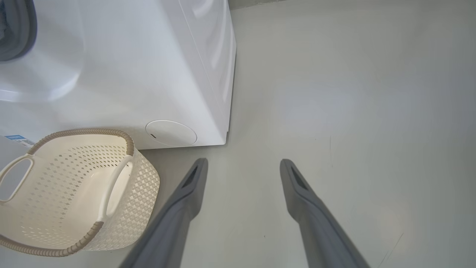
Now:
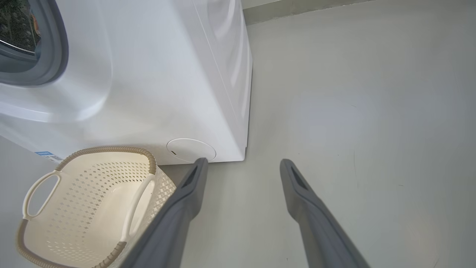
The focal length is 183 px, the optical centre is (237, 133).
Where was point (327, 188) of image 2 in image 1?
[303, 170]
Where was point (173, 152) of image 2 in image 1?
[153, 136]
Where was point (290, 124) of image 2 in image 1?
[271, 109]
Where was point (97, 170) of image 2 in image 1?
[73, 154]
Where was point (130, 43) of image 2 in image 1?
[101, 15]
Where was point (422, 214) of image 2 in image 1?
[388, 194]
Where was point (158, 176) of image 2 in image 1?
[137, 158]
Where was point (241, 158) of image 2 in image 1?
[223, 142]
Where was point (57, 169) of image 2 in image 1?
[29, 152]
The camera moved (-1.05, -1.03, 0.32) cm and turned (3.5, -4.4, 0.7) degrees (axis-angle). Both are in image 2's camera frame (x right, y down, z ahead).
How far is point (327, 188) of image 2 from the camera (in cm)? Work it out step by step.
Same point in image 1: (303, 170)
Lens distortion: small
With the camera's turn undone = (303, 170) rotated by (-3.5, 4.4, -0.7) degrees = (321, 182)
Shift in x = 321 - 327 = -6 px, too small to triangulate
Estimated depth ~ 35.3 cm
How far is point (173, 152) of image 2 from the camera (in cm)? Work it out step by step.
Same point in image 1: (153, 136)
Lens distortion: small
With the camera's turn undone = (153, 136) rotated by (-3.5, 4.4, -0.7) degrees = (169, 148)
Shift in x = 169 - 173 = -4 px, too small to triangulate
Estimated depth ~ 40.4 cm
